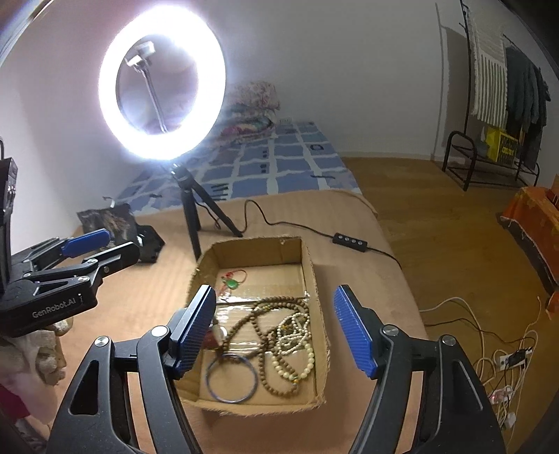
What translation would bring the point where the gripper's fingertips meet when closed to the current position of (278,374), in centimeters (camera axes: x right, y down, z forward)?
(0.4, 14.5, 10.1)

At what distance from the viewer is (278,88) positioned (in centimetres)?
123.6

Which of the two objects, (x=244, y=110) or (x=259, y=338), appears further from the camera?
(x=244, y=110)

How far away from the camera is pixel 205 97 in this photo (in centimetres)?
23.8

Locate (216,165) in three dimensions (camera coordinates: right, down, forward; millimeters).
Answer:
(-245, -283, 853)

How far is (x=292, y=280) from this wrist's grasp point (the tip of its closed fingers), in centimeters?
22.7

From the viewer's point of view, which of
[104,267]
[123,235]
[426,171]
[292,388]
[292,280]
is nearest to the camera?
[104,267]

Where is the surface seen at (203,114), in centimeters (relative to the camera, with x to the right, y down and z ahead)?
(-10.0, -16.4, 25.7)

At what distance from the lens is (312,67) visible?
1126mm

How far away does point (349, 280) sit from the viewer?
0.345m

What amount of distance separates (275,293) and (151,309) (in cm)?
23.3

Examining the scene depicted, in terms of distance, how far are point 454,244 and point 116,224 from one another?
1270 mm

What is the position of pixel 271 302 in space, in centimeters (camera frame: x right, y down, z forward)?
(-0.5, 10.9, 32.1)

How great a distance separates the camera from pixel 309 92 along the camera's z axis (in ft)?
4.117

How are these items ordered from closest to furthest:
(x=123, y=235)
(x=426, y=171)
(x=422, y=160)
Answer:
(x=123, y=235) < (x=426, y=171) < (x=422, y=160)

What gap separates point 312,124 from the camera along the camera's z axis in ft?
4.141

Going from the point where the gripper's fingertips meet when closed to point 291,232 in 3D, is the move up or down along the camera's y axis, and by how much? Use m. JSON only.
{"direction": "up", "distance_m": 0.036}

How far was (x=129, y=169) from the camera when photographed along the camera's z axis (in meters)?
0.898

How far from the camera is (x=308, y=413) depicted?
19.1cm

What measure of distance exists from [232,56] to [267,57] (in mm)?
229

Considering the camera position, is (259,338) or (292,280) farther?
(292,280)

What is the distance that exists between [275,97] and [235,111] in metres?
0.217

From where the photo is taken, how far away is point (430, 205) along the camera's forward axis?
1005 mm

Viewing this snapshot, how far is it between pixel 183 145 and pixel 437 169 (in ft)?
6.030

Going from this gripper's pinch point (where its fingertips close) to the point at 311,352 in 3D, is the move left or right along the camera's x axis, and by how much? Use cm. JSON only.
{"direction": "right", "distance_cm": 4.7}

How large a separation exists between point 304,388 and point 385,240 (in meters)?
0.334
